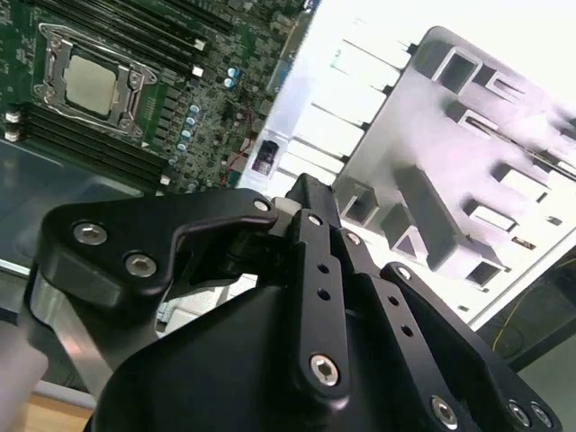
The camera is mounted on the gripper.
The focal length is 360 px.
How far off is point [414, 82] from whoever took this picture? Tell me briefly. The camera is 32.5 centimetres from point [414, 82].
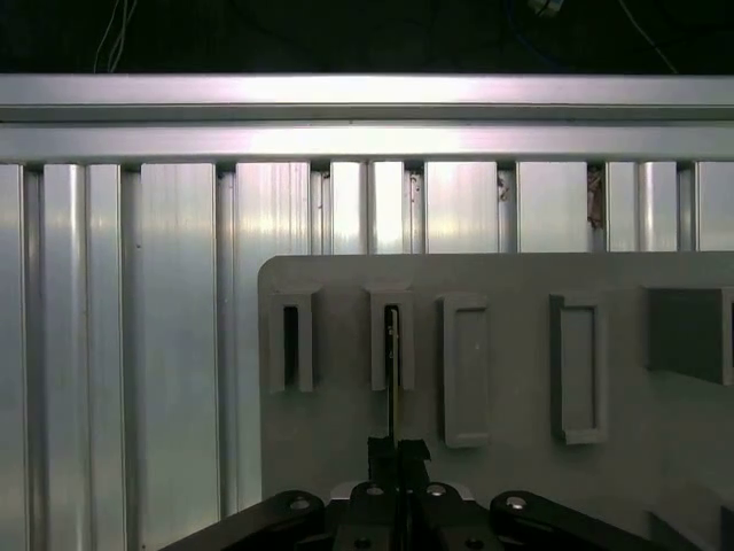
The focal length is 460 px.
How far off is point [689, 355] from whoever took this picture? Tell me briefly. The camera is 16.6 centimetres from point [689, 355].
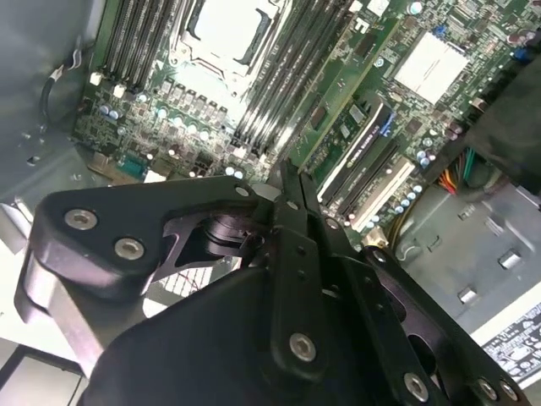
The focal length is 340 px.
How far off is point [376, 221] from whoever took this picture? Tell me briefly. The camera is 34.3 centimetres from point [376, 221].
